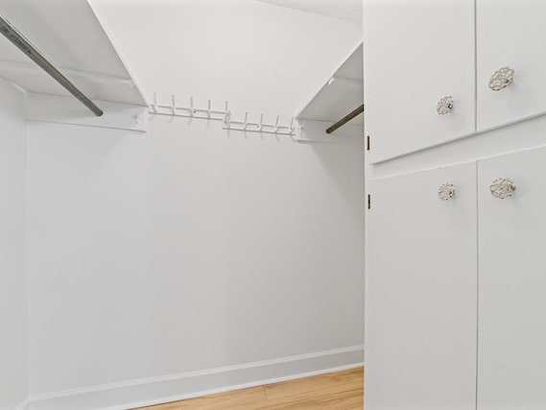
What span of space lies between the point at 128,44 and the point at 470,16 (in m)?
1.75

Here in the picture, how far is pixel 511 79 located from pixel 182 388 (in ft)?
6.64

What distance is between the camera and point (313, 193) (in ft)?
6.25

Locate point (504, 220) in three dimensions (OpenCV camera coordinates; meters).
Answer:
(0.51, 0.03, 0.57)

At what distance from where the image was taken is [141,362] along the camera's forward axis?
154cm

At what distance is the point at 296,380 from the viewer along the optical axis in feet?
5.77

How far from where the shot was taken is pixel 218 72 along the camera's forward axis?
1.75 meters

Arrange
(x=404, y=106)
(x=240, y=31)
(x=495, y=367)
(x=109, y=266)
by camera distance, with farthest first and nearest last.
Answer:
(x=240, y=31)
(x=109, y=266)
(x=404, y=106)
(x=495, y=367)

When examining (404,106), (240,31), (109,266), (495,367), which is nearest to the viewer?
(495,367)

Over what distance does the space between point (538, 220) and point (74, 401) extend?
2.13 metres

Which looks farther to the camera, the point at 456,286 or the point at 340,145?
the point at 340,145

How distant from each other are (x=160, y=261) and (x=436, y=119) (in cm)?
155

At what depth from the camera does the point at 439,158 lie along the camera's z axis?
73 cm

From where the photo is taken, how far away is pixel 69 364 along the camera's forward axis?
144cm

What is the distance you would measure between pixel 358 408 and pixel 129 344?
1.37m

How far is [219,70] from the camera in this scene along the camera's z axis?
1749 millimetres

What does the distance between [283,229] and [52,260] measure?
134 cm

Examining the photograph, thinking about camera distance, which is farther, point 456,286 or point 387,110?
point 387,110

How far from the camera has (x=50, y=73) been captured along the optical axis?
101 cm

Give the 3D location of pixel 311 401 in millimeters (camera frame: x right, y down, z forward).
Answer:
(227, 1163, 1535)

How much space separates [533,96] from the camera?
1.69 feet

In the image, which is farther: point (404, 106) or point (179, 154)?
point (179, 154)

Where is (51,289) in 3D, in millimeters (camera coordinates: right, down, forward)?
(-1199, 457, 1424)
